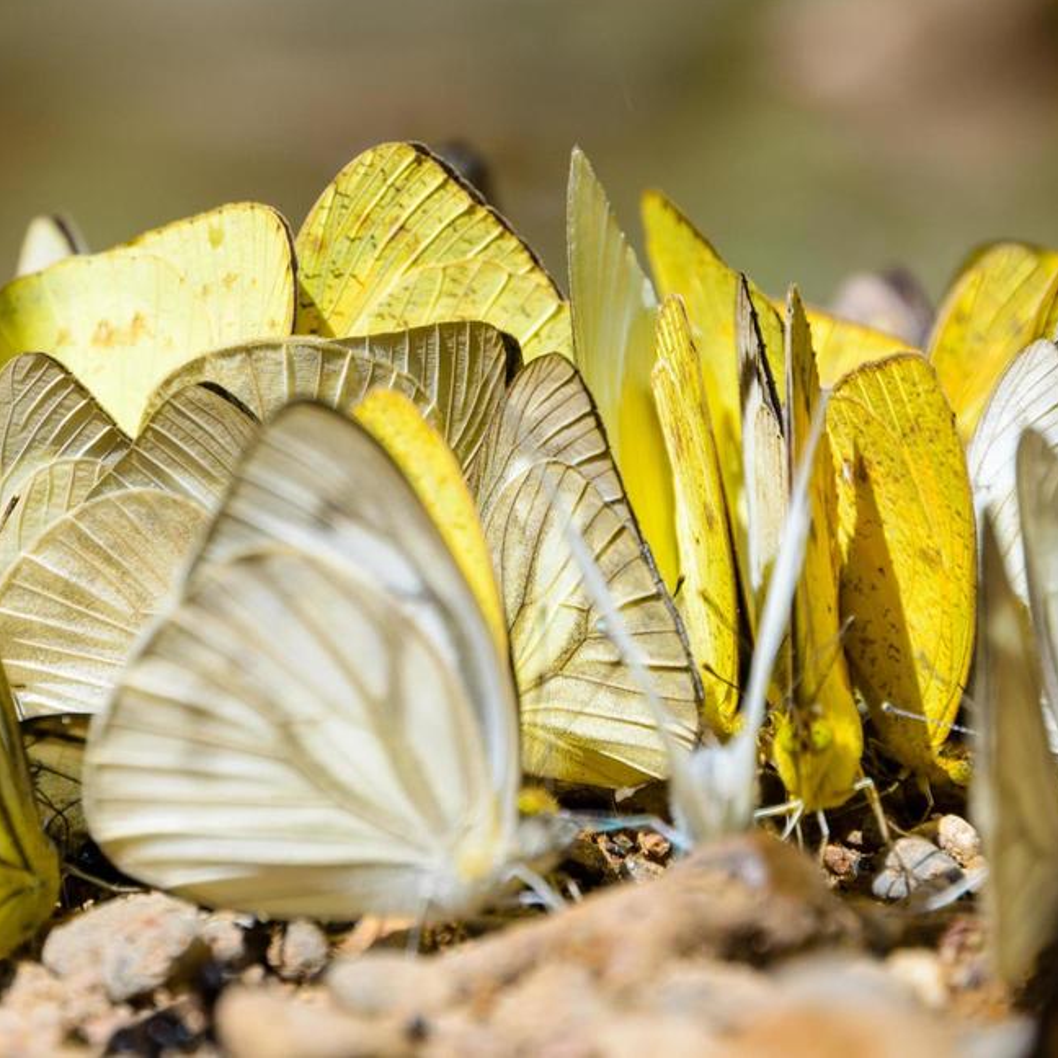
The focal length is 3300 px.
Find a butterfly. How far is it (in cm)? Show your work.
Position in the image: (317, 704)
Endpoints: (312, 404), (322, 916)
Apparent size = √((322 - 312)² + (916 - 404)²) = 512 px
True size ≈ 2.4 cm
Depth = focal length × true size / apparent size = 3300 × 2.4 / 512 = 15.5 cm
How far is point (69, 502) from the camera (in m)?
0.169
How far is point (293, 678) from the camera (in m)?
0.151
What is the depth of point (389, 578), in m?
0.149
